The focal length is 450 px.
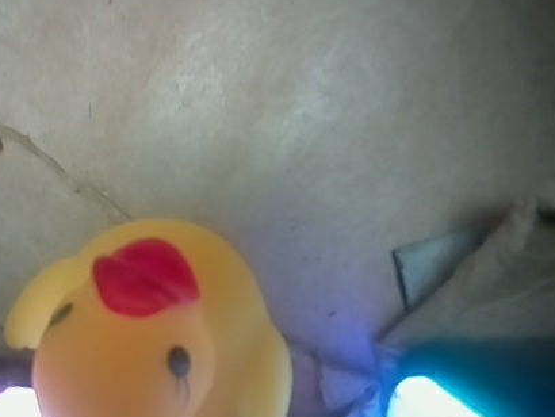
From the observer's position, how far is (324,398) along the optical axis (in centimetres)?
6.5

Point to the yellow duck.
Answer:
(152, 351)

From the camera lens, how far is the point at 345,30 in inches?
2.62

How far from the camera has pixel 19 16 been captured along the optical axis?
0.061 m

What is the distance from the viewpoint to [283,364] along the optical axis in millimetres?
63

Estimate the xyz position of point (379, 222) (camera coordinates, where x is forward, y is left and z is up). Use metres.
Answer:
(0.067, -0.015, -0.002)

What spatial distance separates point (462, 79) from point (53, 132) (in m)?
0.060

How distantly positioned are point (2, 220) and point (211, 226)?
0.104 ft

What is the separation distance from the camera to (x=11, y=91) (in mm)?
61

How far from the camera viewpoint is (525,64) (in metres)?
0.070

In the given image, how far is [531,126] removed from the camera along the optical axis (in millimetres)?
70

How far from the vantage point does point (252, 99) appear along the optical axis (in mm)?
65

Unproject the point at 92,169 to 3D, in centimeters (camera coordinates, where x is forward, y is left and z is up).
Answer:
(6.2, 2.7, 0.6)
